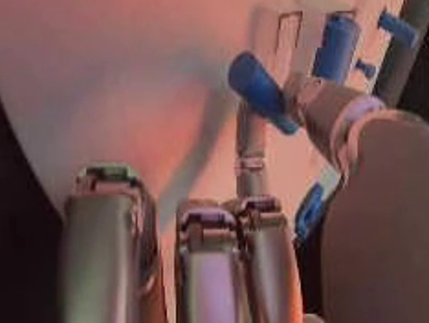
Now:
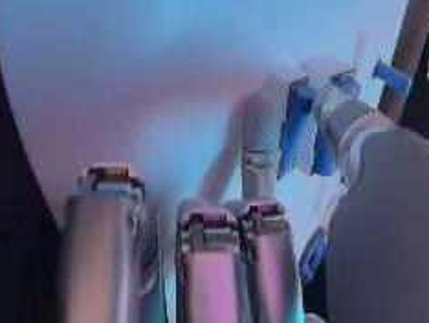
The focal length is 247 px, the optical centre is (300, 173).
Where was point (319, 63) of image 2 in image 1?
[317, 0]
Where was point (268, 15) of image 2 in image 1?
out of view
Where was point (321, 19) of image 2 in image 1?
out of view
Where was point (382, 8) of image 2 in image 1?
out of view
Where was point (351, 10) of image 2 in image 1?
out of view
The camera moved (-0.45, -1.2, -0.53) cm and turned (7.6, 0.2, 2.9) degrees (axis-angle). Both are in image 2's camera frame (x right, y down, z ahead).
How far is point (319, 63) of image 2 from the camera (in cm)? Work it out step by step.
Same point in image 1: (317, 0)
Lens distortion: too large to triangulate
Depth ≈ 16.5 cm
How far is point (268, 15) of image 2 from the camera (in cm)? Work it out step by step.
Same point in image 1: out of view, so can't triangulate
Depth ≈ 11.1 cm
